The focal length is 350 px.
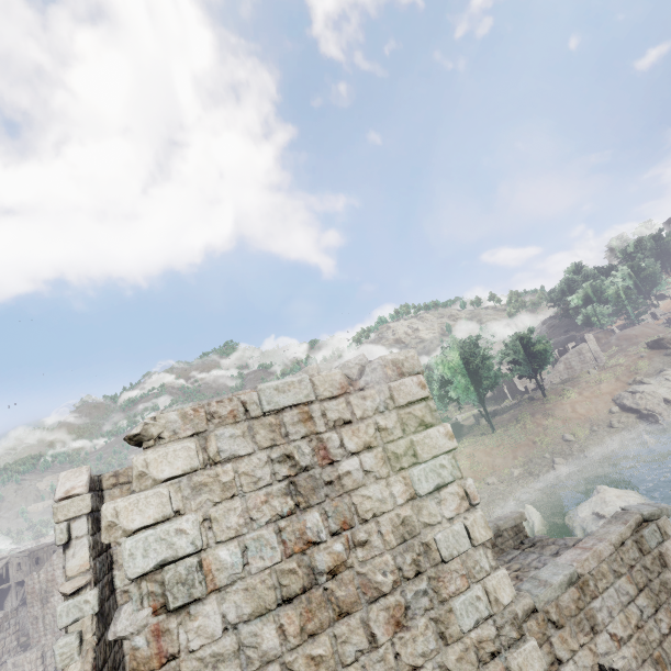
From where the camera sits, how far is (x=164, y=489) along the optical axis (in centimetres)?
386

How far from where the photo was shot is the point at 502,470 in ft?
119

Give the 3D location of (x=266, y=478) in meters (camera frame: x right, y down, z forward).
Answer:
(-0.86, 1.79, 4.31)

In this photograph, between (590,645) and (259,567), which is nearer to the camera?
(259,567)

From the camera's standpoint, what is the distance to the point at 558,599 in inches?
247

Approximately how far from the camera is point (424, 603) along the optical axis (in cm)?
440

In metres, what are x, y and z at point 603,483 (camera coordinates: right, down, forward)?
(22.28, 12.52, 29.17)

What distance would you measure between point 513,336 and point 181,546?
53.4m

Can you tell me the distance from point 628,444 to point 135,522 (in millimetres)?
43956

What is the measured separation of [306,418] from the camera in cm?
478

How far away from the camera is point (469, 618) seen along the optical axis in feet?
14.7

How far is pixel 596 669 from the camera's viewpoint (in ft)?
19.8

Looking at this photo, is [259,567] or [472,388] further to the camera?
[472,388]

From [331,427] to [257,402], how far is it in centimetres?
107

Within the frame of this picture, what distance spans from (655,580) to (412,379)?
7.10m

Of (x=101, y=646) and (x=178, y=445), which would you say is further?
(x=101, y=646)

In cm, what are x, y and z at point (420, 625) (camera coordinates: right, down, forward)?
(104, 360, 428)

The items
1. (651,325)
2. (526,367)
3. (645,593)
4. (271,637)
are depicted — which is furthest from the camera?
(651,325)

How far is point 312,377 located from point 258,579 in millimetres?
2473

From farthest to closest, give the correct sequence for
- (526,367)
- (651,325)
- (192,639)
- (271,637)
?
(651,325) → (526,367) → (271,637) → (192,639)

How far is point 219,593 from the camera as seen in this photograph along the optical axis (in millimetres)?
3710

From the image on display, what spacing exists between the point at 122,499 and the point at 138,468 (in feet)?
1.07

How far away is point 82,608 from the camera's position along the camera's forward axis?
5.90 metres
